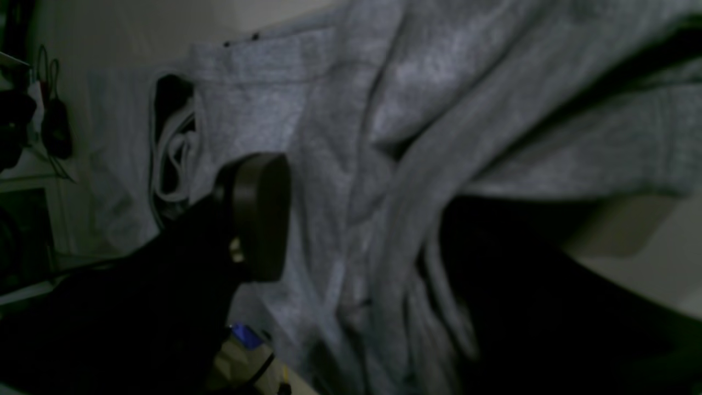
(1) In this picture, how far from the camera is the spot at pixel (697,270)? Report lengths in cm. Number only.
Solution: 7.0
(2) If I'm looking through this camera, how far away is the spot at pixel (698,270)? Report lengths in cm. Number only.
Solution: 7.0
